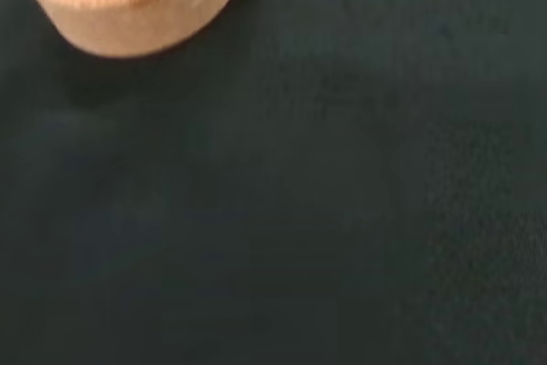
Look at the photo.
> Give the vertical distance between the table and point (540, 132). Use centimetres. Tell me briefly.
Its height is 0.0 cm.
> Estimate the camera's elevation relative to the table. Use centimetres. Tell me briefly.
It's 22.9 cm up.
